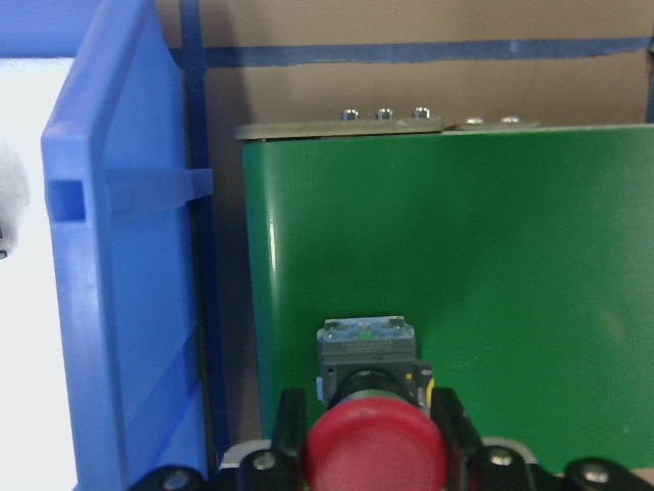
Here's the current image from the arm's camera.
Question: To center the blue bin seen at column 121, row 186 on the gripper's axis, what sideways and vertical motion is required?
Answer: To line the gripper up with the blue bin seen at column 121, row 186, it should move 7.3 centimeters left and 7.7 centimeters up.

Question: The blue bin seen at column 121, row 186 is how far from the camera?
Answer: From the viewpoint of this photo, the blue bin seen at column 121, row 186 is 13.7 centimeters away.

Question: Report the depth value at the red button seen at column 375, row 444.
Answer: The camera depth at the red button seen at column 375, row 444 is 12.4 centimeters.

